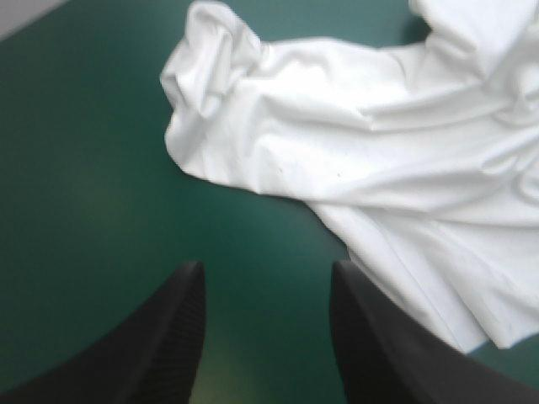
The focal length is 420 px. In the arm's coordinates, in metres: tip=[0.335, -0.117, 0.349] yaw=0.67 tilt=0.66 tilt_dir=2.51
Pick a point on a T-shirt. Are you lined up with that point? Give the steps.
T-shirt: at (379, 151)
Going straight down, the gripper lands at: (329, 292)
Gap right in the image ≈ 0.054 m
Gap up in the image ≈ 0.121 m
Image right, in the arm's axes = (cos(yaw), sin(yaw)) = (cos(0.67), sin(0.67)) = (0.784, 0.621)
Image up, in the arm's axes = (-sin(yaw), cos(yaw)) = (-0.621, 0.784)
Move = gap right × image right + gap up × image up = 0.054 × (0.784, 0.621) + 0.121 × (-0.621, 0.784) = (-0.033, 0.128) m
Target = tip + move = (0.335, -0.117) + (-0.033, 0.128) = (0.302, 0.011) m
Length of the move = √((-0.033)² + 0.128²) = 0.132 m
Lined up (within 0.02 m)? 0.132 ≥ 0.02, so no
